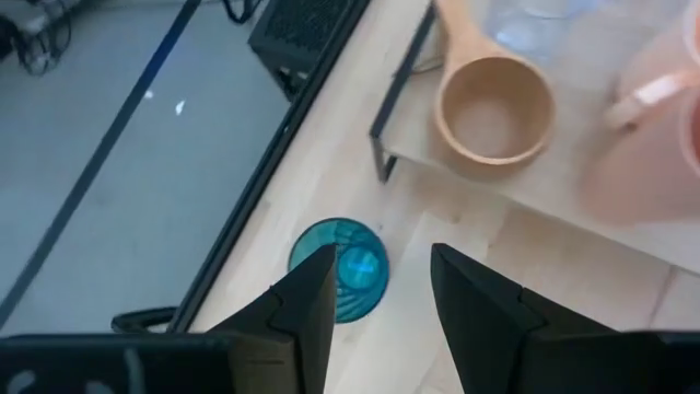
**Question:** how far from the orange handled mug at (662, 71) are the gripper tips right now
Tell me briefly.
**Answer:** Around 0.270 m, I'd say.

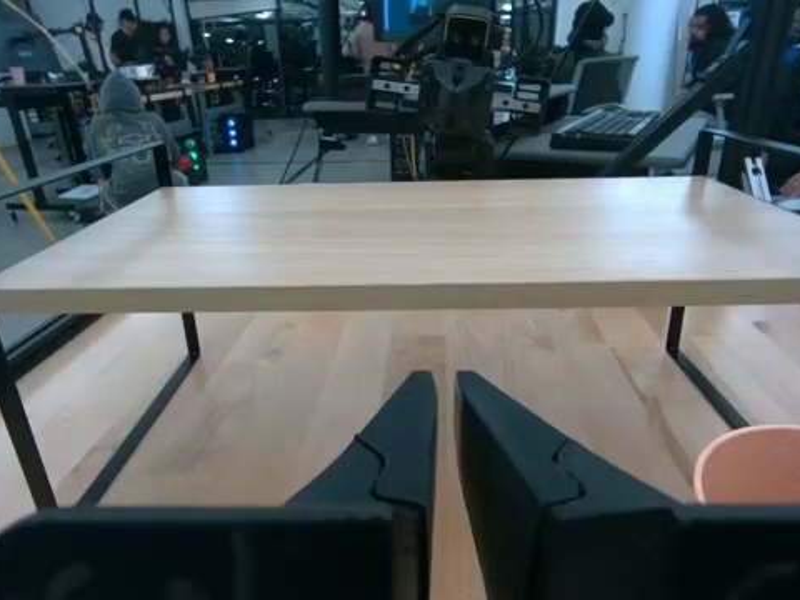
**Question:** how far from the orange cup at (782, 464) are the gripper tips right now
Tell me briefly.
**Answer:** Around 0.117 m, I'd say.

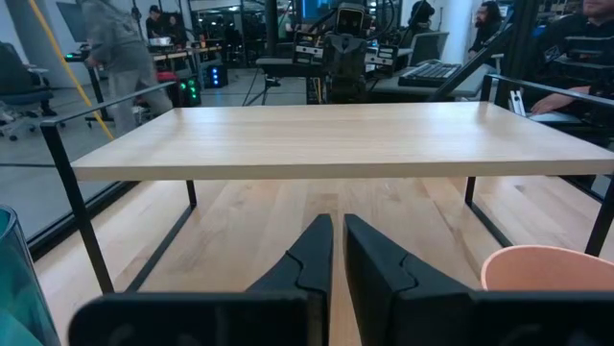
**Question:** how far from the blue cup at (26, 323) are the gripper tips right now
Tell me briefly.
**Answer:** Around 0.160 m, I'd say.

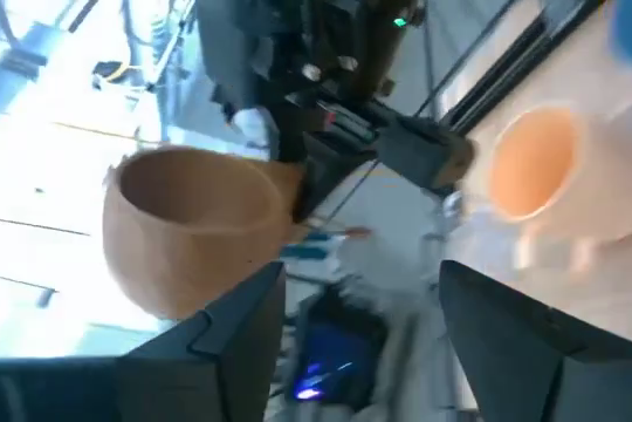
**Question:** how far from the peach handled mug at (577, 182) are the gripper tips right now
Tell me briefly.
**Answer:** Around 0.185 m, I'd say.

